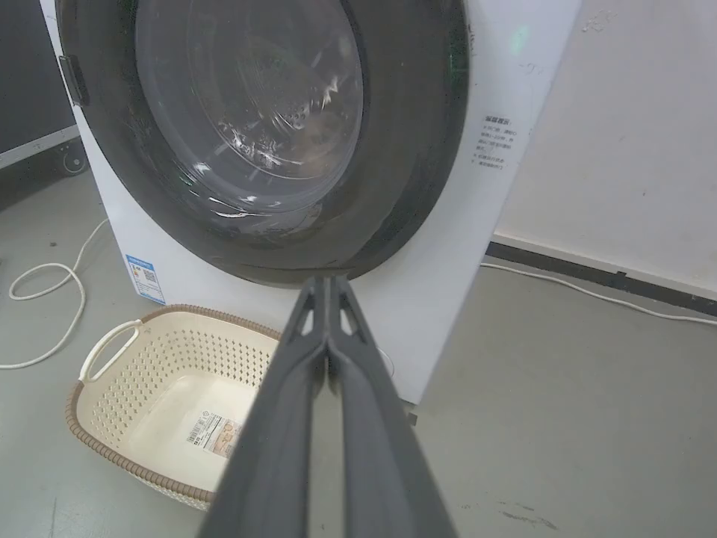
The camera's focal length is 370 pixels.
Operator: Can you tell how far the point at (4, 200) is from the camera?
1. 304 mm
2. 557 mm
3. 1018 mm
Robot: 3
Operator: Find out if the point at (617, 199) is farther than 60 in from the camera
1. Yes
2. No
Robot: 2
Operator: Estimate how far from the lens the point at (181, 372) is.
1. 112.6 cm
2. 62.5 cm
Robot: 2
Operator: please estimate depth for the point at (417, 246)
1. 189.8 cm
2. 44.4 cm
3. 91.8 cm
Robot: 2
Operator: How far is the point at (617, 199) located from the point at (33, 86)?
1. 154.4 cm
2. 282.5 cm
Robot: 1
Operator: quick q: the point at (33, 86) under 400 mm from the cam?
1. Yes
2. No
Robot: 2
